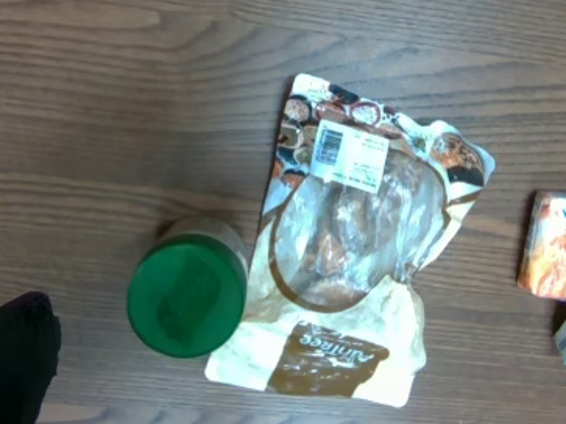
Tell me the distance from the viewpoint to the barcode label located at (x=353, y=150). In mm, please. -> 340 mm
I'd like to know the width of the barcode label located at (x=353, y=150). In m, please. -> 0.047 m
